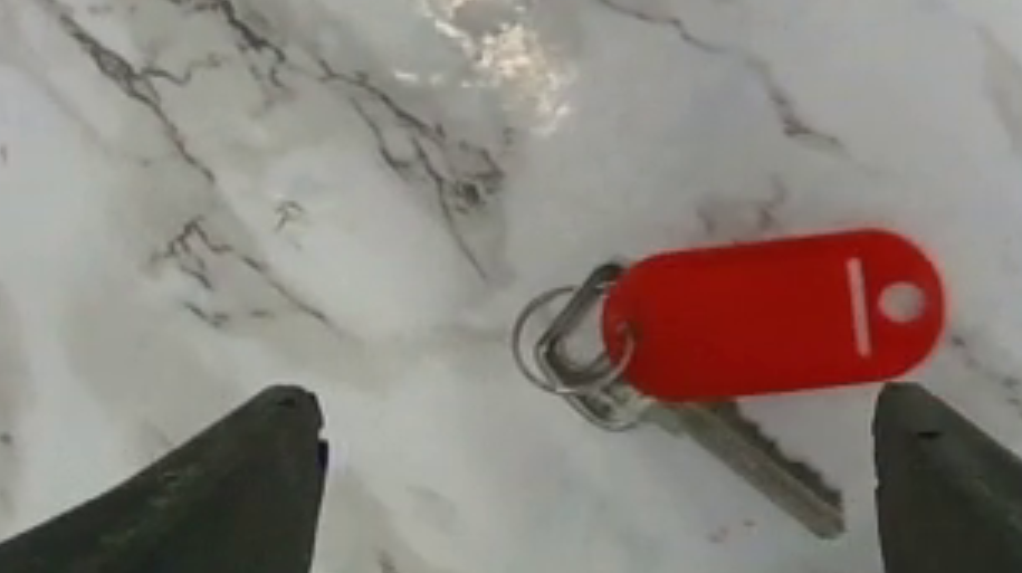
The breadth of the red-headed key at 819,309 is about 22 mm.
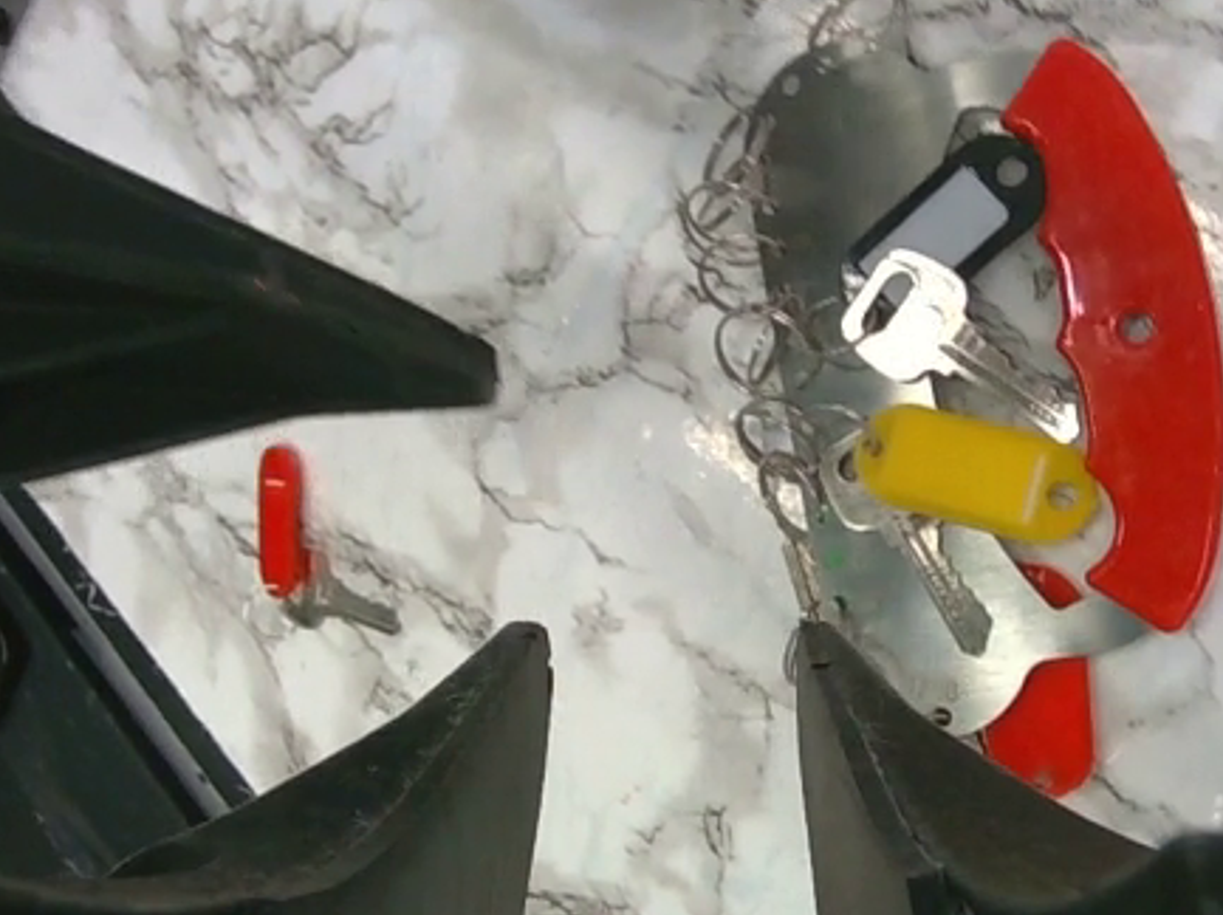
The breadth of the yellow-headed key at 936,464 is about 21 mm.
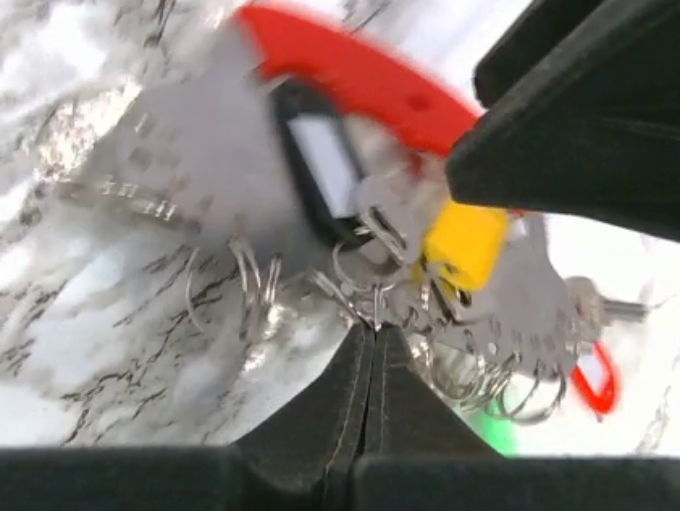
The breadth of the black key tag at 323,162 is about 18 mm.
